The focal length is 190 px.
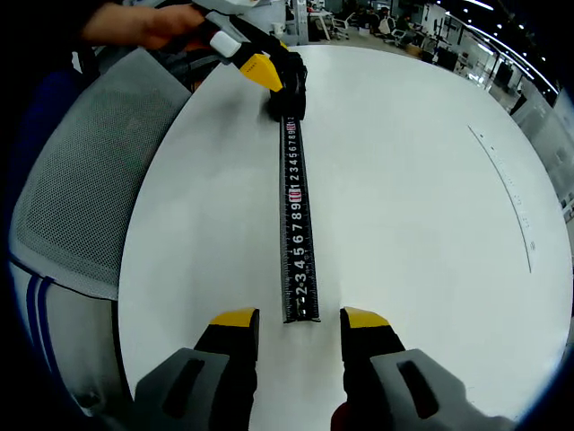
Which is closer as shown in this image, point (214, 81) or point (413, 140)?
point (413, 140)

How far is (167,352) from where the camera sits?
0.124 m

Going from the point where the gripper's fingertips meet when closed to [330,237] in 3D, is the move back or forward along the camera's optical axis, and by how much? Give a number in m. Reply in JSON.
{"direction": "forward", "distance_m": 0.036}

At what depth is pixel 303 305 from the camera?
0.122m

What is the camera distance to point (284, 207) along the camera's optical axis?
157 millimetres

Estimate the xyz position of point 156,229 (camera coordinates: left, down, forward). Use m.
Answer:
(0.160, 0.010, 0.179)

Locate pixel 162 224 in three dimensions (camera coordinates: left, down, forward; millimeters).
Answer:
(151, 5, 181)

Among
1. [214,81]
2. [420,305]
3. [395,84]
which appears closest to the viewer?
[420,305]

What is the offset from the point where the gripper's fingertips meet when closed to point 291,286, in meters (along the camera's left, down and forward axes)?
(0.006, -0.015, 0.003)

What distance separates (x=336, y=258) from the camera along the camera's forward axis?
154 millimetres

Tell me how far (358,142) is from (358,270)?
14.9cm

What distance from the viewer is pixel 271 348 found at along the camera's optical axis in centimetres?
12.7

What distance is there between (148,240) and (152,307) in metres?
0.078

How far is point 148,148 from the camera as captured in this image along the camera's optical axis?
24.9 centimetres

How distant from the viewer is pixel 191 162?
0.706 feet

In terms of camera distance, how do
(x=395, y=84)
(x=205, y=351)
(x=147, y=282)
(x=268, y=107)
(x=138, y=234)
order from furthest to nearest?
(x=395, y=84) > (x=268, y=107) > (x=138, y=234) > (x=147, y=282) > (x=205, y=351)

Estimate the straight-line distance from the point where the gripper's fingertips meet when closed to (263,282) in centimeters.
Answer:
4.0

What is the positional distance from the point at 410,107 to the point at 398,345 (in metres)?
0.344

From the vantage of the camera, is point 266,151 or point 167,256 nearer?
point 167,256

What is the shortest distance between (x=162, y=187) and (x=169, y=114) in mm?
214

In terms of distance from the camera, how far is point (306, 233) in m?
0.146

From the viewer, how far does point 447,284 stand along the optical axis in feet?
0.432

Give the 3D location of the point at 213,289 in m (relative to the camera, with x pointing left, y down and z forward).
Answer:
(0.072, 0.061, 0.150)

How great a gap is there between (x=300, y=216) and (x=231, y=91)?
1.016 ft

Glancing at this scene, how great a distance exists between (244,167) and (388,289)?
0.189 m

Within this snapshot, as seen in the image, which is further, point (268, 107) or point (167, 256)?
point (268, 107)

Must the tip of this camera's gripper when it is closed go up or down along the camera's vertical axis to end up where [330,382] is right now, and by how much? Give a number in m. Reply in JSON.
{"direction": "down", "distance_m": 0.069}
